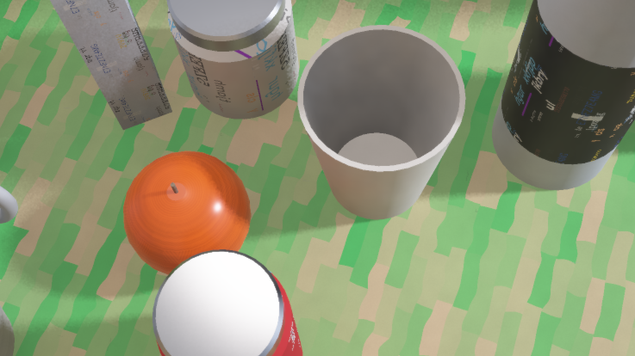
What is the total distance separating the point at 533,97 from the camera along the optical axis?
454 millimetres

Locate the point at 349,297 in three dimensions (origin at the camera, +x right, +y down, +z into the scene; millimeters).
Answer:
(19, 73, 510)

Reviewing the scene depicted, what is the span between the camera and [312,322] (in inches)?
19.87

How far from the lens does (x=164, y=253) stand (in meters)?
0.47

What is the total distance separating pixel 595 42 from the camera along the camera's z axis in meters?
0.38

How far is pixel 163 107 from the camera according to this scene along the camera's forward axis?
1.826 feet

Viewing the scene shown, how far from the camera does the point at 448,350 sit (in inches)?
19.48

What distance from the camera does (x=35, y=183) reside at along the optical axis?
0.55m

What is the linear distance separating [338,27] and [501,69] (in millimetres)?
117

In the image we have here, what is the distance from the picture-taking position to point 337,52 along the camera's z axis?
468 millimetres

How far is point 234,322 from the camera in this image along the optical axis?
38.6 centimetres

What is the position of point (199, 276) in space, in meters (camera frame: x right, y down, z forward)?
(-0.056, 0.047, 0.395)

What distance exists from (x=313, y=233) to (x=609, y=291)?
0.18 metres

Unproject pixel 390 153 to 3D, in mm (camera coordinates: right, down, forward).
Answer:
(48, -16, 543)

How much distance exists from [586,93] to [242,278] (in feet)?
0.64
